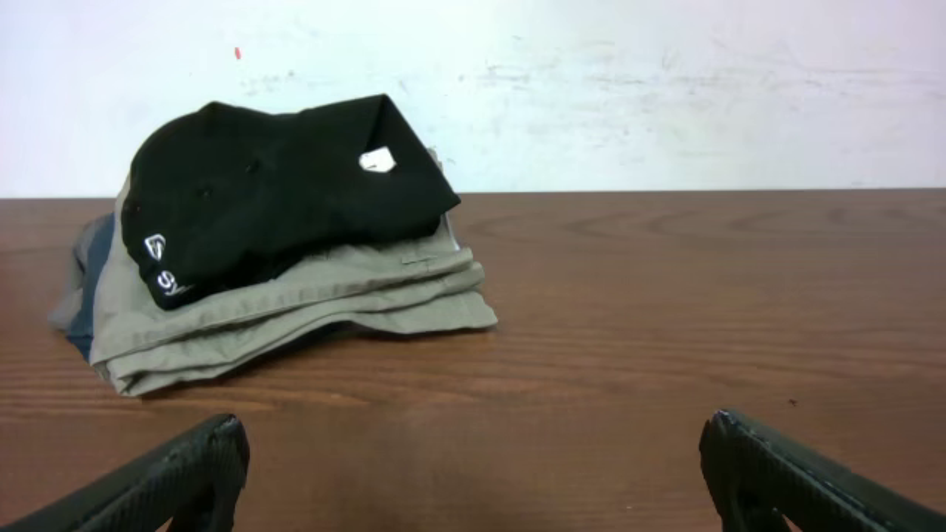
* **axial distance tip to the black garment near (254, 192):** 25 cm
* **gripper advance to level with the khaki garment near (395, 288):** 24 cm
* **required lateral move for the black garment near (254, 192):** left
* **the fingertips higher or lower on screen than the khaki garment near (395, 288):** lower
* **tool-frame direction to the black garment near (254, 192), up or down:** down
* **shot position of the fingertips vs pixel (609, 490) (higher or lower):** higher
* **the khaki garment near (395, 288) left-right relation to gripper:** left
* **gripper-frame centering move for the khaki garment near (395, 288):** 6 cm left, 10 cm down
